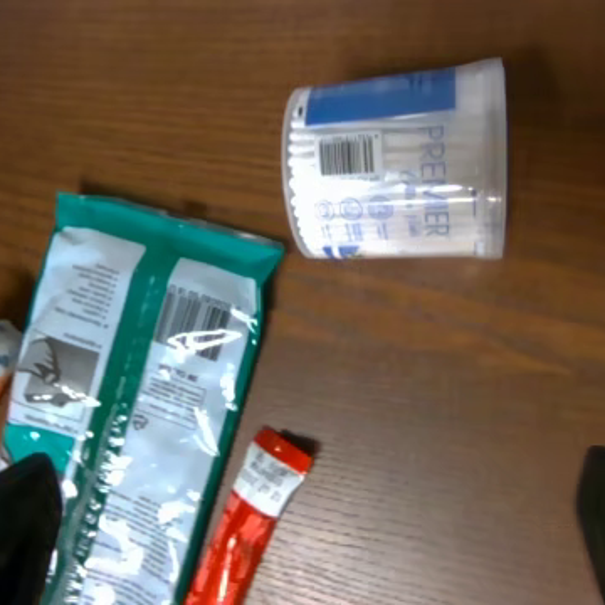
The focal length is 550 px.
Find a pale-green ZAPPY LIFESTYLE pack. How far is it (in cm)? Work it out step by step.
Position in the image: (143, 326)
Edge pixels: (13, 384), (231, 439)
Span in pixels = sqrt((231 - 13)^2 + (439 - 384)^2) = 225 px
Physical span ≈ 12.3 cm
Depth = focal length * physical span / span in pixels = 550 * 12.3 / 225 = 30.1 cm
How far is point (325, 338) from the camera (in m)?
0.278
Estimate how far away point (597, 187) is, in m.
0.250
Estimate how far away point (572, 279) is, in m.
0.250
